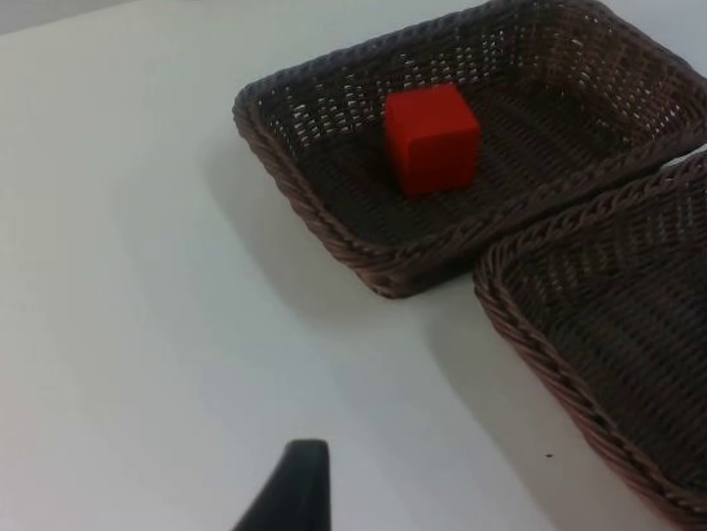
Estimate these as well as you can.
[INFO] the spot at pixel (266, 192) observed depth: 57 centimeters
[INFO] the spot at pixel (562, 163) to the spot at pixel (168, 118) straight line: 30 centimeters
[INFO] closer: the spot at pixel (218, 394) or the spot at pixel (547, 178): the spot at pixel (218, 394)
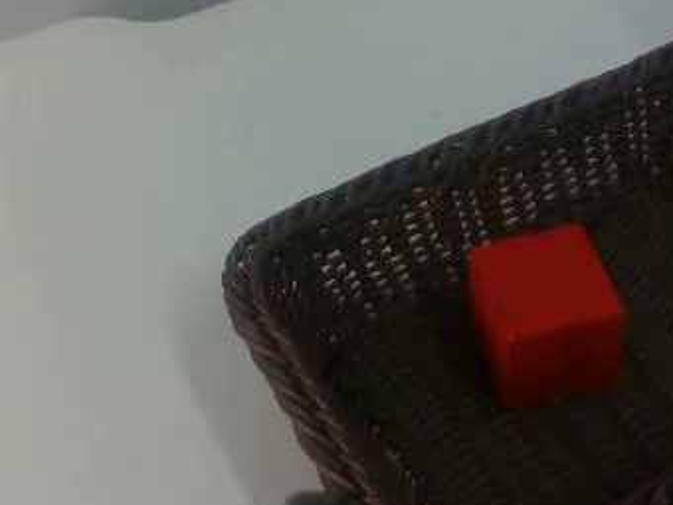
[INFO] the spot at pixel (549, 300) observed depth: 47 centimeters
[INFO] the spot at pixel (549, 300) to the spot at pixel (359, 40) straight line: 26 centimeters
[INFO] closer: the spot at pixel (432, 355) or the spot at pixel (359, 40): the spot at pixel (432, 355)
